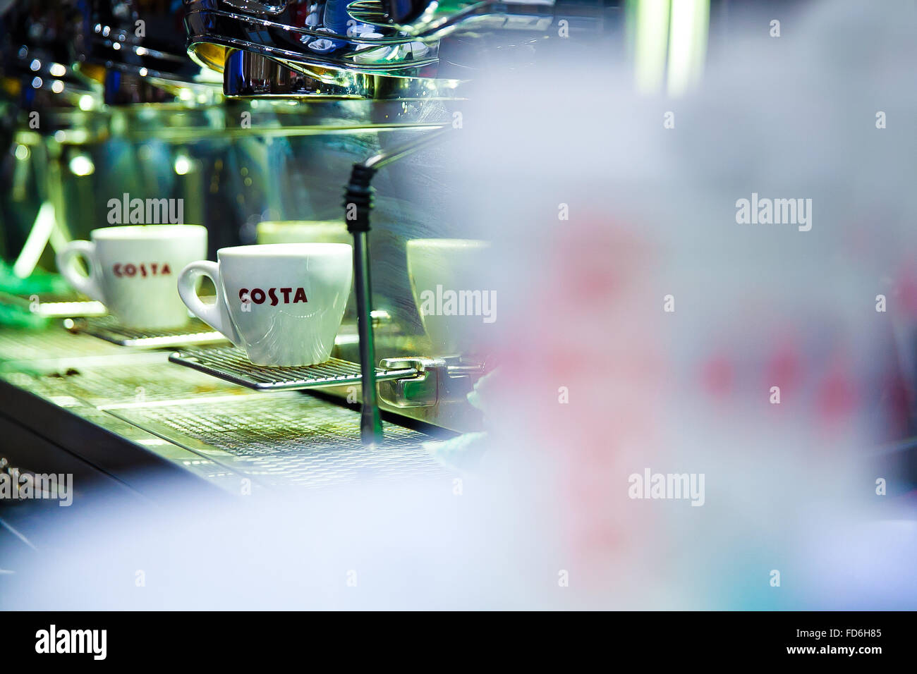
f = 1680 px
Prompt: The white espresso cup near (275,298) width?
Response: 101 millimeters wide.

Prompt: What is the maximum extent of the drip tray grate near (277,376)?
Response: I'd guess 150 millimeters.

Prompt: Estimate the actual length of the white ceramic cup rim near (285,250).
Response: Around 83 millimeters, longest side.

